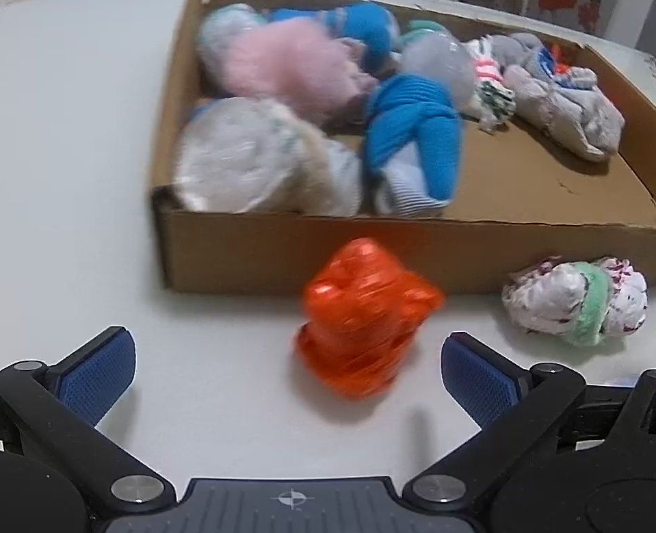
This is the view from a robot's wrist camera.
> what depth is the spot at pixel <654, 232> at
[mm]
205
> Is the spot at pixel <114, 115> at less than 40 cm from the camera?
yes
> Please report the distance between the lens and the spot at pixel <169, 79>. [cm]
20.7
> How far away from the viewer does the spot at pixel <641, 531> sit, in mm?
46
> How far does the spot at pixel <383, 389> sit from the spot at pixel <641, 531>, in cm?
13.9
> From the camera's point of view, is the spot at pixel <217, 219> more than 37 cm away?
no
